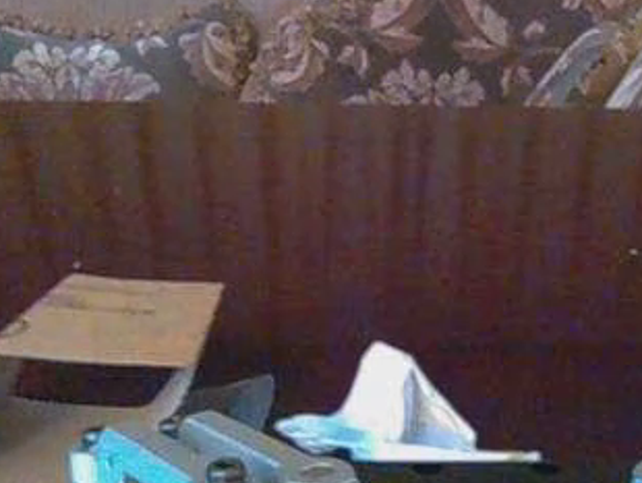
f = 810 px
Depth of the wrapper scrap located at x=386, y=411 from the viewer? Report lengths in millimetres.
264
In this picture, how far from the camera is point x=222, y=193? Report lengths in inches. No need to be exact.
18
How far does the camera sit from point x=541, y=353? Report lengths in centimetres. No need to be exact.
32
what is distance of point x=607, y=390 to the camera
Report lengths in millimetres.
298
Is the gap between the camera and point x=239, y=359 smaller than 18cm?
No.
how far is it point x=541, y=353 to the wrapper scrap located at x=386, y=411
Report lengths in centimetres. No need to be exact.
9
